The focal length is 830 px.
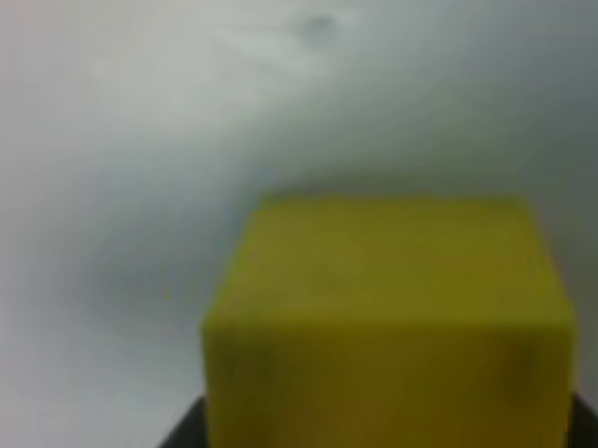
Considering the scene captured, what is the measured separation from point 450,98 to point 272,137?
25mm

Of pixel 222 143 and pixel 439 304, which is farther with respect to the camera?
pixel 222 143

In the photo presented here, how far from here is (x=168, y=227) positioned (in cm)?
12.1

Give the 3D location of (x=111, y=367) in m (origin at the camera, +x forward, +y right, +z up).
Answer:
(0.129, -0.029, -0.022)

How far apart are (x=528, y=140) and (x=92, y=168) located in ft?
0.198

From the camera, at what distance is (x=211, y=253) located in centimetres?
12.2

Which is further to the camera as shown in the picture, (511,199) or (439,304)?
(511,199)

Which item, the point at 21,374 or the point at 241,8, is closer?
the point at 241,8

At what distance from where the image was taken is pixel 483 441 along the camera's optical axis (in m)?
0.094

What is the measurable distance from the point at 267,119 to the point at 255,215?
1.3 cm

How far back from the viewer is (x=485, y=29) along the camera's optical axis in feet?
0.350

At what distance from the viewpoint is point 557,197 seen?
11.2 centimetres

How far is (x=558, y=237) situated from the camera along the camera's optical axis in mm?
114

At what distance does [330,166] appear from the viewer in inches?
4.53

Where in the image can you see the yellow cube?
(388, 358)

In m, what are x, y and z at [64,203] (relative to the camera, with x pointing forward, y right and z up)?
(0.122, -0.033, 0.003)

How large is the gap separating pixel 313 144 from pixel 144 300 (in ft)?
0.115

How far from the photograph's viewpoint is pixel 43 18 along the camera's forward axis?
0.114m
